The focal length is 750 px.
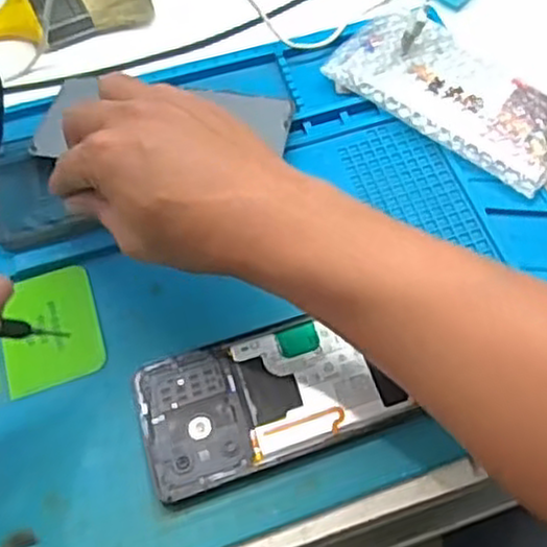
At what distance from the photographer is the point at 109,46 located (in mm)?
562

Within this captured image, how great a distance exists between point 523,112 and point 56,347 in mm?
330

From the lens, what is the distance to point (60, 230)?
48.0 centimetres

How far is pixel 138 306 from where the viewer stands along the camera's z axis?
1.495 ft

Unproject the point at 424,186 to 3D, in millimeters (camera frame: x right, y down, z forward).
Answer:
(99, -57, 488)

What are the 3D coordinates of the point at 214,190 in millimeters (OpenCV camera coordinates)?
(-28, -39, 357)

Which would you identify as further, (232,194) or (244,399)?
(244,399)

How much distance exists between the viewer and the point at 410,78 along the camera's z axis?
51.2 centimetres

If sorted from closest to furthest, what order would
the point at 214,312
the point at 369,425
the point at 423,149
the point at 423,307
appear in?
the point at 423,307 < the point at 369,425 < the point at 214,312 < the point at 423,149

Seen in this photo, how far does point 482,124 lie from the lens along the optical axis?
489 mm

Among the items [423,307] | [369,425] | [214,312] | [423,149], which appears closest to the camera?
[423,307]

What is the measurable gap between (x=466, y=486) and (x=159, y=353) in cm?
18.2

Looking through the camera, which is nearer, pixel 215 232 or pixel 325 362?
pixel 215 232

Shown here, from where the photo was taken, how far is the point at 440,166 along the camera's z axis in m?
0.49

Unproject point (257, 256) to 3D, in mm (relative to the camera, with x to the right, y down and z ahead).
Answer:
(-7, -8, 353)

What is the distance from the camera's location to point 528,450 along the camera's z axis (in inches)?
12.25

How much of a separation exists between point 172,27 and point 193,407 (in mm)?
302

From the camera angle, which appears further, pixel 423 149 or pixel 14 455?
pixel 423 149

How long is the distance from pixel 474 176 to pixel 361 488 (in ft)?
0.69

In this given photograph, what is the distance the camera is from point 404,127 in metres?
0.51

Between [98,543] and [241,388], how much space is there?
10.1 cm

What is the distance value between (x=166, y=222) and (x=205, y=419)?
11.5 cm

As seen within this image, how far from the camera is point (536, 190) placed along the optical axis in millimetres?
467
